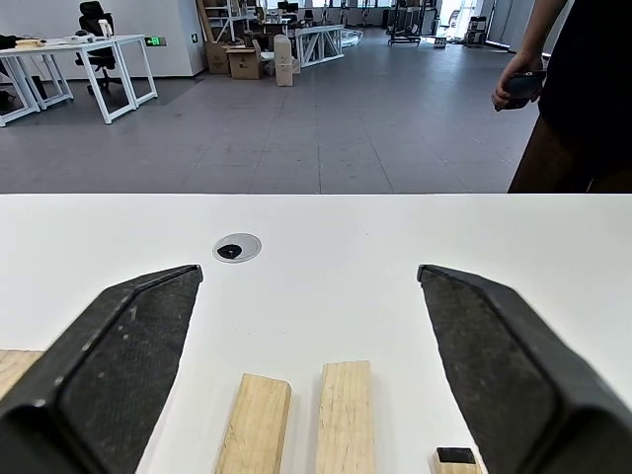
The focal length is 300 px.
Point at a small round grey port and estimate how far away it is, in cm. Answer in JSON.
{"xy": [238, 247], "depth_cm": 34.6}
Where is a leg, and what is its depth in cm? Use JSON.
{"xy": [551, 167], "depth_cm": 77.0}
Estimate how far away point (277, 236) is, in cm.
35.8
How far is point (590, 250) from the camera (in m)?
0.370
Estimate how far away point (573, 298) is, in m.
0.313
